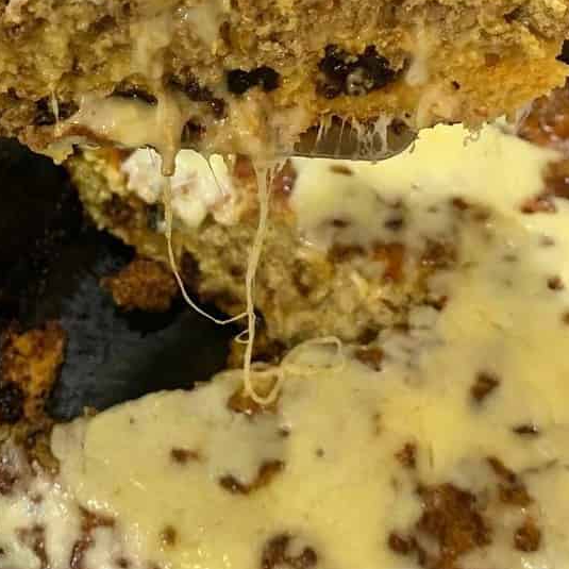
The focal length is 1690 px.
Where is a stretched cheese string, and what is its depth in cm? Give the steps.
Location: (250, 293)
Edges: (215, 174), (275, 399)
Size in the image = √((275 - 215)² + (399 - 174)²) = 233 px
True size ≈ 4.5 cm
Depth = focal length · true size / size in the image = 1690 · 4.5 / 233 = 32.6 cm
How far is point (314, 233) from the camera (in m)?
0.355
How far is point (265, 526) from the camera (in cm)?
32.2
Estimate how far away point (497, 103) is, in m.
0.304
